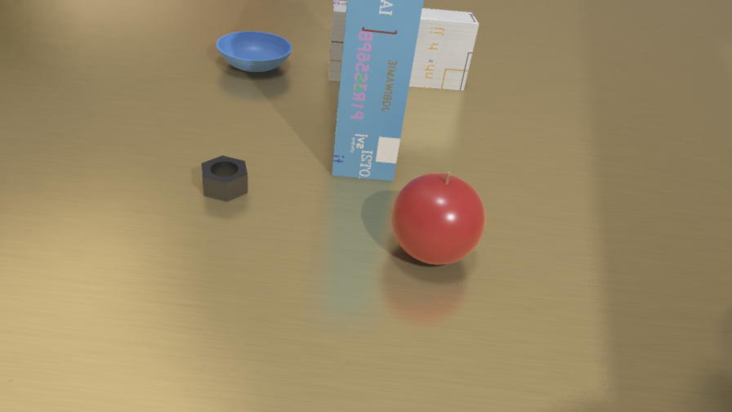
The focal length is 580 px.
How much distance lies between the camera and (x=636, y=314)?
0.46 m

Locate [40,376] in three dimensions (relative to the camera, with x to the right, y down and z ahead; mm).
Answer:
(-199, 104, 355)

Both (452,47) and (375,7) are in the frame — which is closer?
(375,7)

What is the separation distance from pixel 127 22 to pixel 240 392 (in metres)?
0.63

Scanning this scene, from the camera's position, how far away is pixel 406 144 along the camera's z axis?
0.62m

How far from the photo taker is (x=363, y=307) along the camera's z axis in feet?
1.41

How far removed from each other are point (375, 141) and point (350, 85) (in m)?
0.06

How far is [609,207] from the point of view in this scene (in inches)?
22.48

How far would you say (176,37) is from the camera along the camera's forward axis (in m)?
0.78

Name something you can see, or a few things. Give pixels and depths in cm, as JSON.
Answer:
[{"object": "nut", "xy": [225, 185], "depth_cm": 50.0}, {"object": "bowl", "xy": [254, 50], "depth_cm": 75.9}]

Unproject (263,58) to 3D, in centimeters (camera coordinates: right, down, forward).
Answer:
(-13.2, -19.1, 74.9)

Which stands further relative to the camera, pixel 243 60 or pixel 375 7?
pixel 243 60

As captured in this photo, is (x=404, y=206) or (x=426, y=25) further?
(x=426, y=25)

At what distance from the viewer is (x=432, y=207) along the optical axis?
43.3 cm

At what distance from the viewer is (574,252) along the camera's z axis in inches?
20.03

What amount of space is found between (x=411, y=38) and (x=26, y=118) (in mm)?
395

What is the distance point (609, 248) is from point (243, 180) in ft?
1.09

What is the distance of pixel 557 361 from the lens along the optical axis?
16.09 inches
